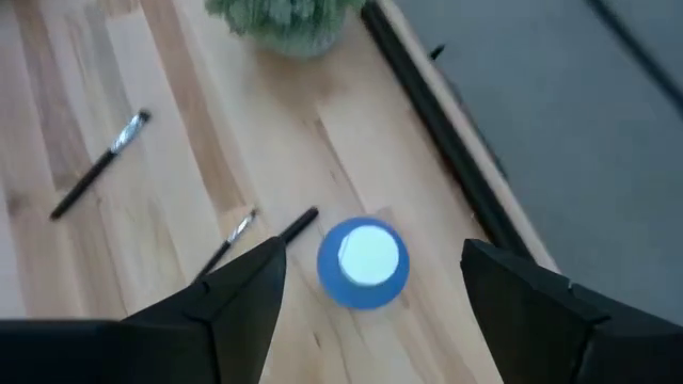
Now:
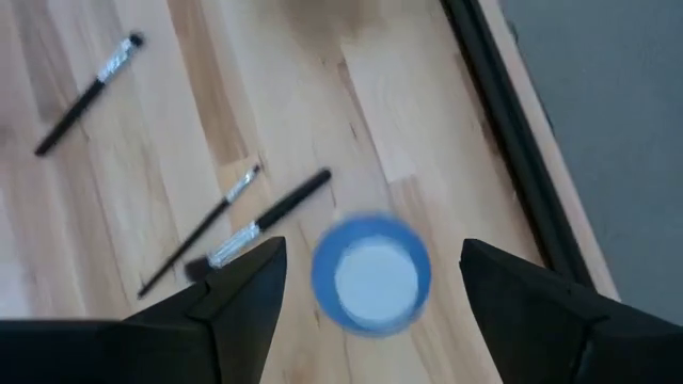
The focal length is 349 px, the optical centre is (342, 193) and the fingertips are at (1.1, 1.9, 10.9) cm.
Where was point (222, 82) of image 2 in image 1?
[219, 145]
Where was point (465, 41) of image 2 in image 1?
[416, 99]
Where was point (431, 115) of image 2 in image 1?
[396, 158]
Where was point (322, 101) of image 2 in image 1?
[305, 153]
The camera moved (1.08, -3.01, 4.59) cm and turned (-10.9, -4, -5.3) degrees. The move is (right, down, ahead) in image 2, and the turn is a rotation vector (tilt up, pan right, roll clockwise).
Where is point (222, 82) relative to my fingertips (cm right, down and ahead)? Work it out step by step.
Same point in image 1: (219, 145)
Lens distortion: small
With the camera's turn undone = (219, 145) rotated by (10.9, 4, 5.3) degrees = (249, 66)
Shift in x = 249 - 222 = 27 px
Pixels from centre = 249 - 342 = -93 px
Depth = (focal length × move right - pixels from centre × move ahead) / shift = (349 × 1.08 - (-93) × 4.59) / 27 = (376.92 - (-426.87)) / 27 = 803.79 / 27 = 29.8 cm
Right of the camera = (x - centre x) × depth / focal length = (222 - 342) × 29.8 / 349 = -10.2 cm
Down from the camera = (y - centre y) × depth / focal length = (82 - 193) × 29.8 / 349 = -9.5 cm
Offset = (right, down, depth) - fingertips = (-10.2, -9.5, 29.8) - (1.1, 1.9, 10.9) = (-11.3, -11.4, 18.9) cm
Between the fingers? no
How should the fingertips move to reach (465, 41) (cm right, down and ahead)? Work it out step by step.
Same point in image 1: (416, 99)
Lens distortion: small
With the camera's turn undone = (416, 99) rotated by (10.9, 4, 5.3) degrees = (461, 30)
Shift in y = 30 - 41 = -11 px
Pixels from centre = 30 - 193 = -163 px
Depth = (focal length × move down - pixels from centre × move ahead) / shift = (349 × (-3.01) - (-163) × 4.59) / (-11) = (-1050.49 - (-748.17)) / (-11) = -302.32 / (-11) = 27.5 cm
Right of the camera ≈ 9.8 cm
Down from the camera ≈ -12.2 cm
Offset = (right, down, depth) - fingertips = (9.8, -12.2, 27.5) - (1.1, 1.9, 10.9) = (8.7, -14.1, 16.6) cm
Between the fingers? no
